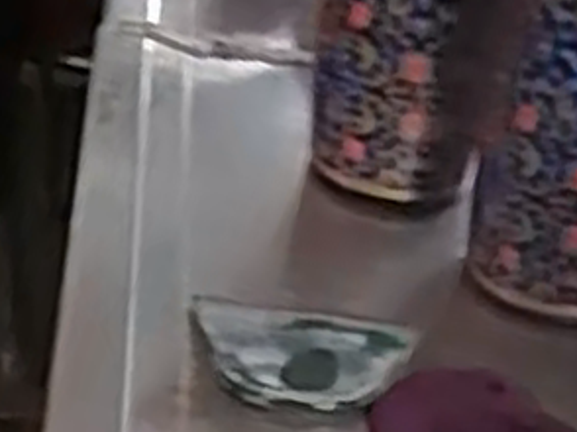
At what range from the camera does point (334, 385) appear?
19.59 inches

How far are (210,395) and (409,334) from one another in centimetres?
7.6

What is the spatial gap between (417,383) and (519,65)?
12.4 cm

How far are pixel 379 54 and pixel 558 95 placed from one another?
0.097 m

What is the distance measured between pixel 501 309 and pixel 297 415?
117 mm

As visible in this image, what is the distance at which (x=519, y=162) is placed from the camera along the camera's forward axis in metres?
0.535

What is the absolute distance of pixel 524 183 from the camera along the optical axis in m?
0.535

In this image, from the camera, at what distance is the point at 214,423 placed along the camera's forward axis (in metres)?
0.492

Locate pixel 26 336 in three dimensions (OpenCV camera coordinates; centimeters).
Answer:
(-28.5, 13.3, 160.6)

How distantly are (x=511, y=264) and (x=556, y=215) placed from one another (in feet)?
0.107

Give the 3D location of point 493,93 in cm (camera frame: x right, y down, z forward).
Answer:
(7.8, -4.7, 55.0)

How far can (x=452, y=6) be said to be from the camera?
576 millimetres

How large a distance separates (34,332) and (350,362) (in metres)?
1.129

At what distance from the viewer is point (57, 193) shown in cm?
151.2

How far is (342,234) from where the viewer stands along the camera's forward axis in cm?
62.5

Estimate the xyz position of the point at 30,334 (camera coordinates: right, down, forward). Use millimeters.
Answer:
(-280, 131, 1602)

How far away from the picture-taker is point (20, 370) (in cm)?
162.3

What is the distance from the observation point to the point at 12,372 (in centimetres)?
162.2
